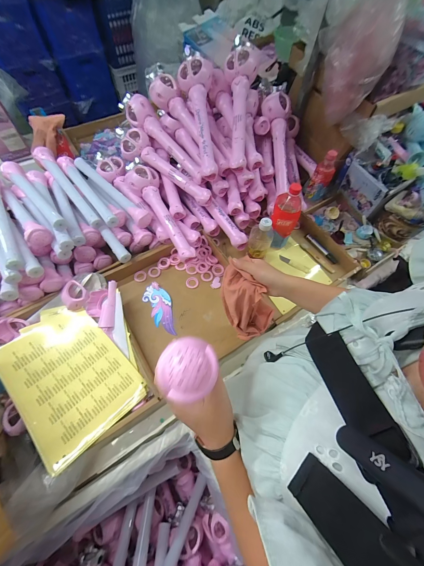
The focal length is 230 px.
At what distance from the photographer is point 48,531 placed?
461 mm

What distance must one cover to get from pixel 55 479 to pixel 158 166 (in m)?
0.791

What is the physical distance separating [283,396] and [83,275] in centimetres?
59.3

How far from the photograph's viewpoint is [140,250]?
709 millimetres

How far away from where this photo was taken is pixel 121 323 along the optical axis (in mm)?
610

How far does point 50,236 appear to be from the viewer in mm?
578

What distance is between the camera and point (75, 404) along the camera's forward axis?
1.680ft

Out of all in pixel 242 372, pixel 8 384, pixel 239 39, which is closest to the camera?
pixel 242 372

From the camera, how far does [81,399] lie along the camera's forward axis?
0.519 meters

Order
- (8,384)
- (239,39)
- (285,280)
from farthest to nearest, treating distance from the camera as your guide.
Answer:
(239,39) → (8,384) → (285,280)

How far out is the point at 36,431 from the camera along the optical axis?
1.567 ft

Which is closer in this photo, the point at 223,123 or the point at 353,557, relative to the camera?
the point at 353,557

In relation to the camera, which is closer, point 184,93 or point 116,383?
point 116,383

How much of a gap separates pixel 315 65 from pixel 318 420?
0.960 metres

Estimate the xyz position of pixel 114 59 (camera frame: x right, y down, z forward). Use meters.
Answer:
(-0.690, -1.582, 1.642)

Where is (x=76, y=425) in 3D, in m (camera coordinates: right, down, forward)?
(-0.287, 0.301, 0.491)

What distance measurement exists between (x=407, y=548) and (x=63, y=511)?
0.617 meters

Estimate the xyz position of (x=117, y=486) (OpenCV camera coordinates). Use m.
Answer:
(-0.194, 0.416, 0.474)

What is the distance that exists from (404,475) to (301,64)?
1.041 m

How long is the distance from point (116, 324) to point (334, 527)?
568mm

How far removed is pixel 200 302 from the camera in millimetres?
691

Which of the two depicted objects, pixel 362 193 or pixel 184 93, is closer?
pixel 184 93

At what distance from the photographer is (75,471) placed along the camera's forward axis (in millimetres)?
470
